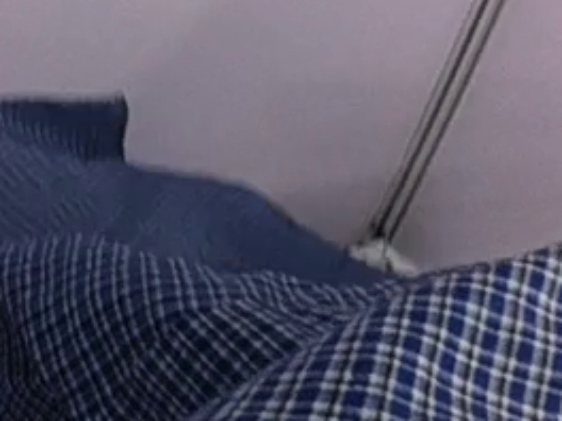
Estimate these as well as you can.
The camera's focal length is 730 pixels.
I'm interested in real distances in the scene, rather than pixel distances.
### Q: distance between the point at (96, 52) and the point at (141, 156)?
Around 129 mm.

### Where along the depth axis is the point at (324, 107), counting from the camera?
Estimated at 793 mm.

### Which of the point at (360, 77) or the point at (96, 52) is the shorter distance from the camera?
The point at (96, 52) is in front.

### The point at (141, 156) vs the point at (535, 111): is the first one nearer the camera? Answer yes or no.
Yes

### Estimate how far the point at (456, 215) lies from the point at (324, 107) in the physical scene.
It's about 293 mm.

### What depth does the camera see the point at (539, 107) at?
That's 867 mm.

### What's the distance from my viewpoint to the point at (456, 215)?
Roughly 977 mm.

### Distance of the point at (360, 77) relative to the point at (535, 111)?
approx 242 mm

